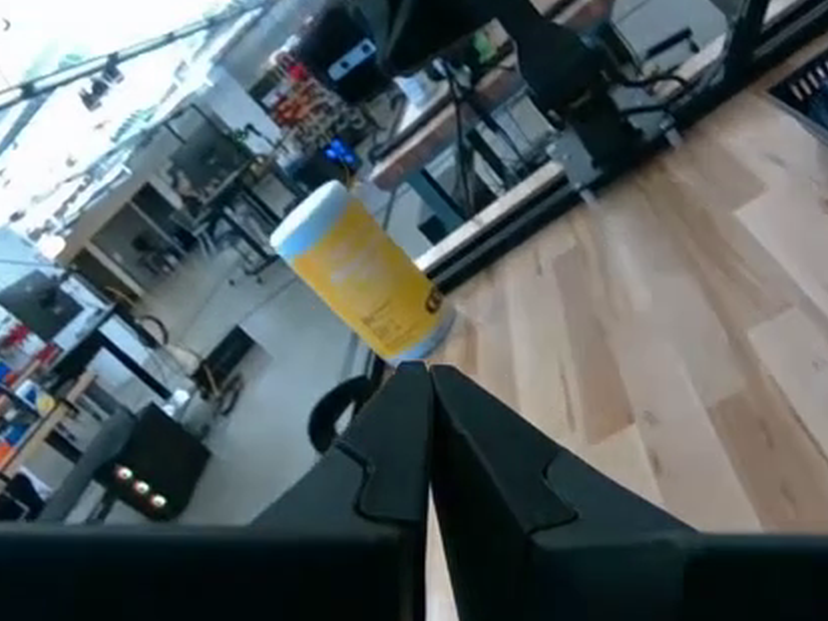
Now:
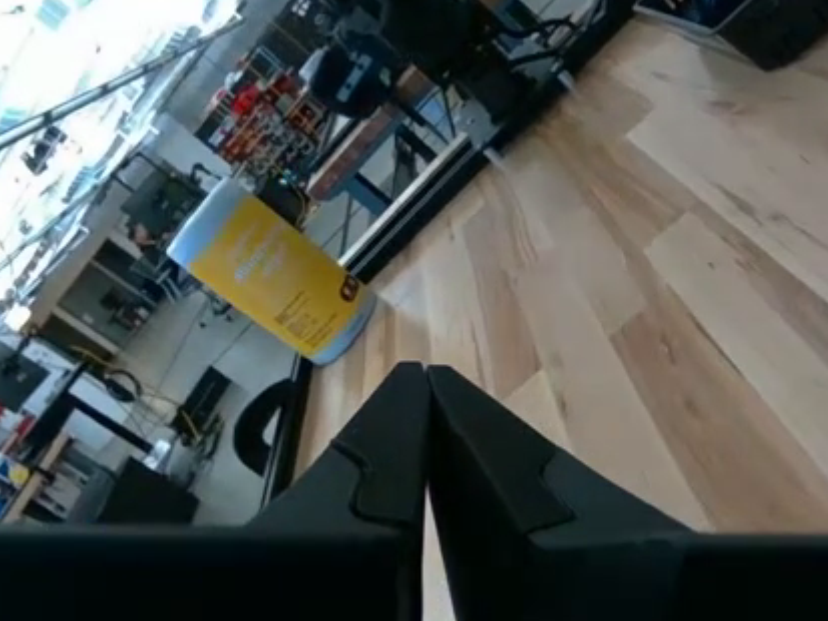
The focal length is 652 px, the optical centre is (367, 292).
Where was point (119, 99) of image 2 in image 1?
[180, 48]
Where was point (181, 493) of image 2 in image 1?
[195, 444]
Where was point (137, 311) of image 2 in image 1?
[166, 257]
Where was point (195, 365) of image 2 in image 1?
[221, 321]
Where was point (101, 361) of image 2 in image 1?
[129, 302]
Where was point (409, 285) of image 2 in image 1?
[493, 308]
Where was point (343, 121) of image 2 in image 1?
[415, 113]
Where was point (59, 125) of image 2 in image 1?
[121, 67]
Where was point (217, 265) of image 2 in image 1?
[317, 263]
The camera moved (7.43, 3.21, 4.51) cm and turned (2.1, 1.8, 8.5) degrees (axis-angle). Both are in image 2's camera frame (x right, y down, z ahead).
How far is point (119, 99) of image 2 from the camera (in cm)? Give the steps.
Same point in image 1: (180, 48)
Lens distortion: small
With the camera's turn undone = (180, 48) rotated by (-2.1, -1.8, -8.5) degrees = (128, 104)
Shift in x = 128 − 119 = 9 px, too small to triangulate
Depth by eye ≈ 513.5 cm
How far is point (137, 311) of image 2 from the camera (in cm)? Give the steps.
Same point in image 1: (166, 257)
Lens distortion: small
With the camera's turn undone = (166, 257) rotated by (-2.1, -1.8, -8.5) degrees = (142, 313)
Shift in x = 142 − 137 = 5 px, too small to triangulate
Depth by eye ≈ 528.2 cm
